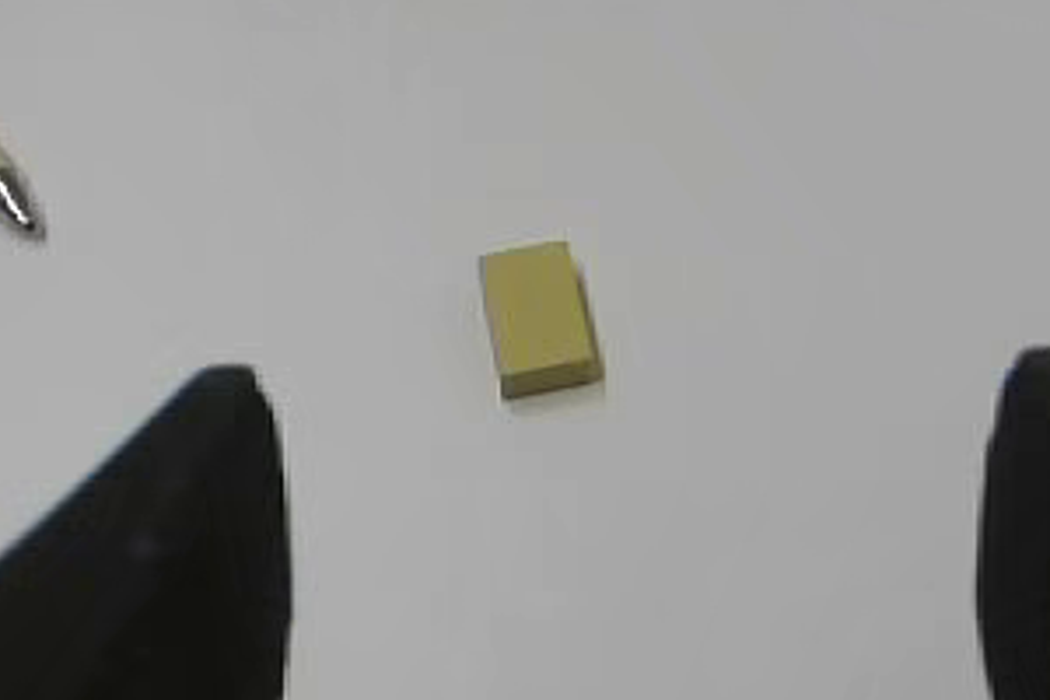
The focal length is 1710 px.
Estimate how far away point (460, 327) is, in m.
0.385
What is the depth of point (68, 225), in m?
0.399
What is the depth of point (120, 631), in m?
0.086
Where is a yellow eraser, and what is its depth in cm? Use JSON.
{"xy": [533, 295], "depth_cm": 37.8}
